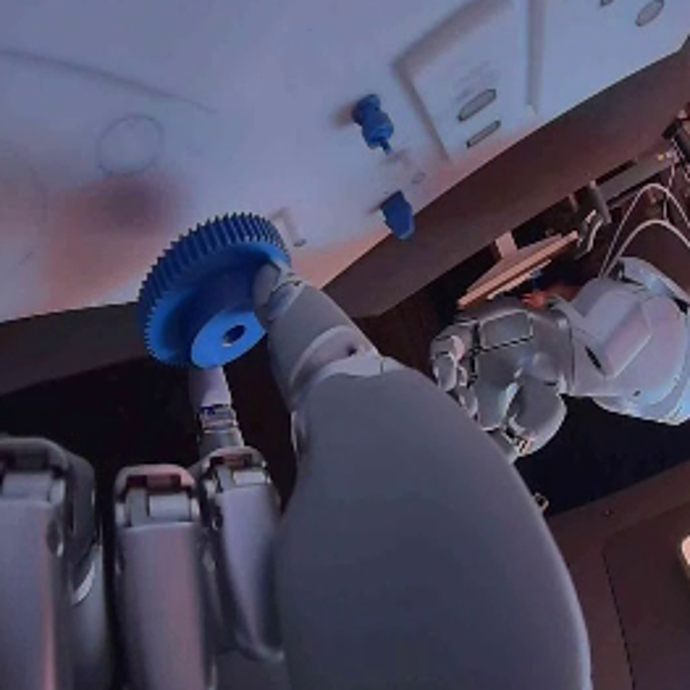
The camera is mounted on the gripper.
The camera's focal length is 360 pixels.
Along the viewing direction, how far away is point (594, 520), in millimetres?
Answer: about 2410 millimetres
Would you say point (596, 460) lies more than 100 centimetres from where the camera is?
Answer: yes
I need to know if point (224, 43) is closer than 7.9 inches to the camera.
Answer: yes
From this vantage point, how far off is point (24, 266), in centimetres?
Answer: about 11.4 centimetres
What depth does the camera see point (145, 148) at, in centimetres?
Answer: about 11.5 centimetres
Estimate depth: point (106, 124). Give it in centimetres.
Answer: about 9.5 centimetres
